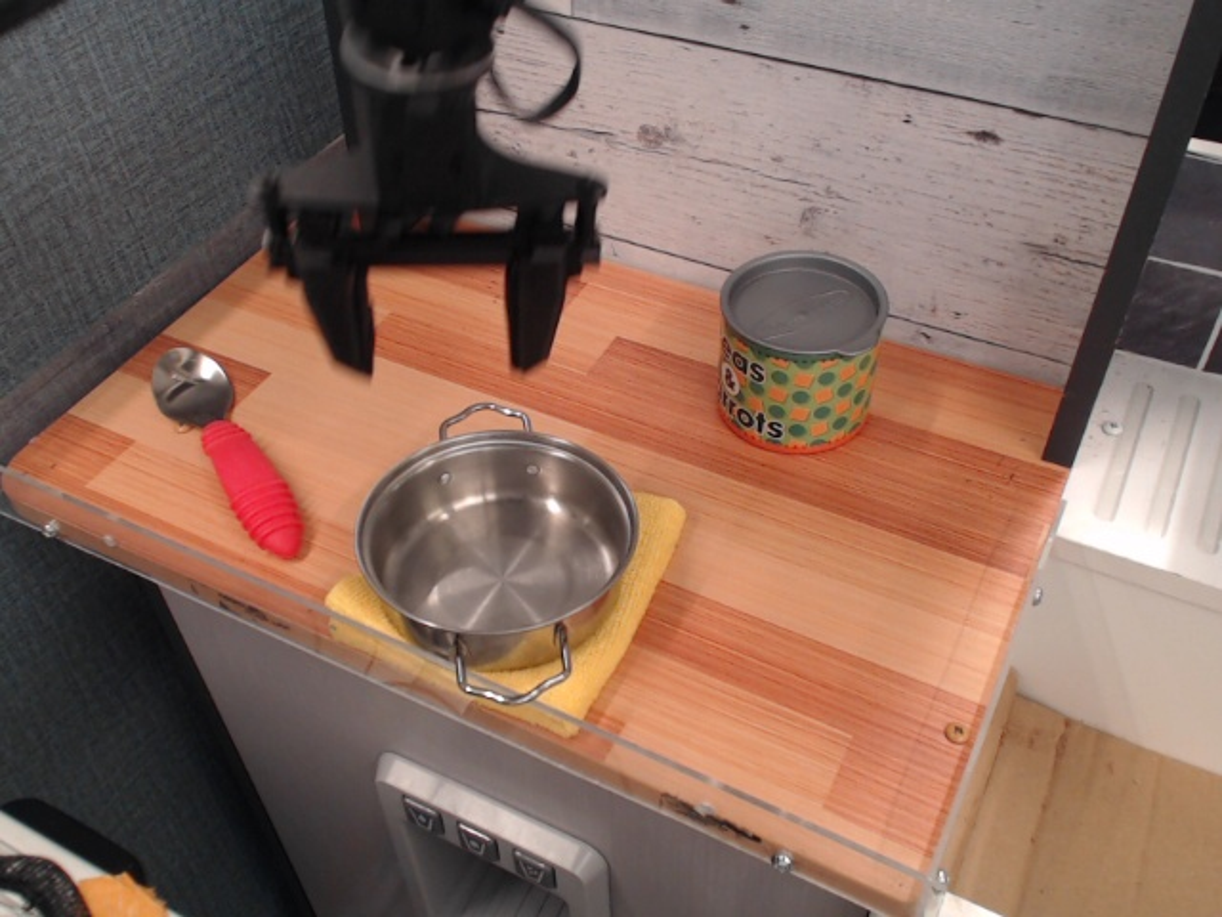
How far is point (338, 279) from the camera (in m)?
0.343
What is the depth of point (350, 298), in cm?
34.9
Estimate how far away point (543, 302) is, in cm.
35.8
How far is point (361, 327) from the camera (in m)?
0.368
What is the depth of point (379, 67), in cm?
29.6
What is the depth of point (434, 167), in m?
0.322
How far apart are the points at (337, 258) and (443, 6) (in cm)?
8.8
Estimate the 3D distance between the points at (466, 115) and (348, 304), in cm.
7.2
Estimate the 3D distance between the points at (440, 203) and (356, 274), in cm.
3.6
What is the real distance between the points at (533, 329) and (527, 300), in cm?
1.2
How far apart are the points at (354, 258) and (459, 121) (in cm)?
6.0
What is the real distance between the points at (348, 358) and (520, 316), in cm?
5.7
